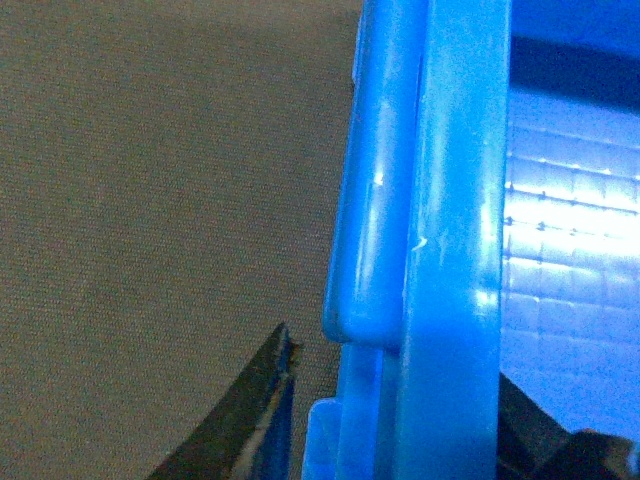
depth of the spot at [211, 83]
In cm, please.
Approximately 24.6 cm
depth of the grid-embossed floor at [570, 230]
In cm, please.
Approximately 24.9 cm
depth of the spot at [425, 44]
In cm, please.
Approximately 7.6 cm
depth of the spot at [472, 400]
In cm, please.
Approximately 6.5 cm
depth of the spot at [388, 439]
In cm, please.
Approximately 6.4 cm
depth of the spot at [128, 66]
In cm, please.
Approximately 24.3 cm
